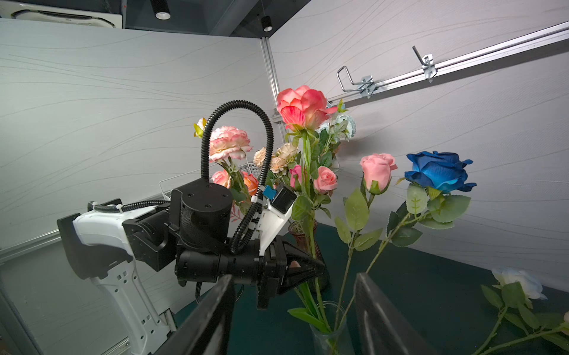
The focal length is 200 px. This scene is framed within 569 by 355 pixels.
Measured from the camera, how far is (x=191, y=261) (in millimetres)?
247

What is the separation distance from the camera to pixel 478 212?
22.91 inches

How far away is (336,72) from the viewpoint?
78.3 centimetres

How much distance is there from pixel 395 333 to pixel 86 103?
35.20 inches

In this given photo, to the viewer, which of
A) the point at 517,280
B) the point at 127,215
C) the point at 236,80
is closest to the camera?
the point at 127,215

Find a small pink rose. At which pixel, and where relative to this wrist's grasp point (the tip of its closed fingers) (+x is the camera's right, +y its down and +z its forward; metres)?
[378,167], offset (0.137, -0.060, 0.212)

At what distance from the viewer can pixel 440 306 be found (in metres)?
0.539

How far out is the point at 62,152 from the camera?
58.3 cm

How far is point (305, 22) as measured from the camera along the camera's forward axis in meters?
0.828

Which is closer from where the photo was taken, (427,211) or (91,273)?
(427,211)

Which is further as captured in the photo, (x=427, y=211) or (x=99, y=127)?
(x=99, y=127)

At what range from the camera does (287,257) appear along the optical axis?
293mm

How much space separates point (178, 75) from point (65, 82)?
32.0 cm

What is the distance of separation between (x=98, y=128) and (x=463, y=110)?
1.083 m

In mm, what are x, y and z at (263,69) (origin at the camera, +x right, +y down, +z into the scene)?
(-134, -515, 1050)

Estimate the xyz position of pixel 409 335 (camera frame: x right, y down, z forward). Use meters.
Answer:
(0.037, 0.046, 0.061)

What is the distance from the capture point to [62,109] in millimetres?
581

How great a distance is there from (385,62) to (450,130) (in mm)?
275
